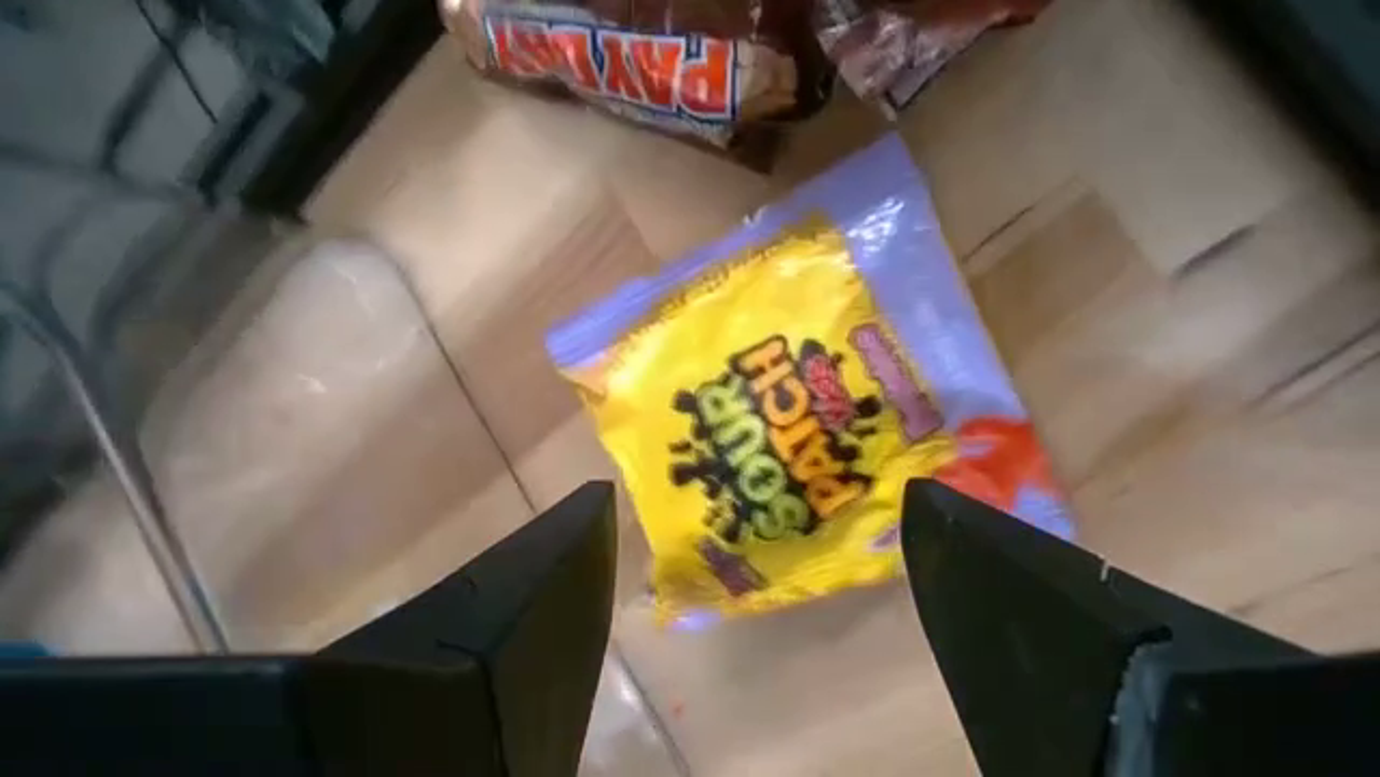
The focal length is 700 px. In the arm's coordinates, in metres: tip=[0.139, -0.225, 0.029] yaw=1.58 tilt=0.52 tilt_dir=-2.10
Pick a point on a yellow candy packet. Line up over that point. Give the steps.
Yellow candy packet: pixel (788, 441)
Going straight down, the gripper lands at: (832, 467)
Gap right in the image ≈ -0.009 m
Gap up in the image ≈ 0.004 m
Image right, in the arm's axes = (cos(yaw), sin(yaw)) = (cos(1.58), sin(1.58)) = (-0.009, 1.000)
Image up, in the arm's axes = (-sin(yaw), cos(yaw)) = (-1.000, -0.009)
Move = gap right × image right + gap up × image up = -0.009 × (-0.009, 1.000) + 0.004 × (-1.000, -0.009) = (-0.004, -0.009) m
Goal = tip + move = (0.139, -0.225) + (-0.004, -0.009) = (0.135, -0.234) m
Distance to move = √((-0.004)² + (-0.009)²) = 0.010 m
Lined up before the move (within 0.02 m)? 0.010 < 0.02, so yes
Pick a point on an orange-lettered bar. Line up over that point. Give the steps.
Orange-lettered bar: pixel (615, 55)
Going straight down, the gripper lands at: (832, 467)
Gap right in the image ≈ -0.037 m
Gap up in the image ≈ 0.078 m
Image right, in the arm's axes = (cos(yaw), sin(yaw)) = (cos(1.58), sin(1.58)) = (-0.009, 1.000)
Image up, in the arm's axes = (-sin(yaw), cos(yaw)) = (-1.000, -0.009)
Move = gap right × image right + gap up × image up = -0.037 × (-0.009, 1.000) + 0.078 × (-1.000, -0.009) = (-0.078, -0.038) m
Goal = tip + move = (0.139, -0.225) + (-0.078, -0.038) = (0.061, -0.263) m
Distance to move = √((-0.078)² + (-0.038)²) = 0.087 m
Lined up before the move (within 0.02 m)? 0.087 ≥ 0.02, so no
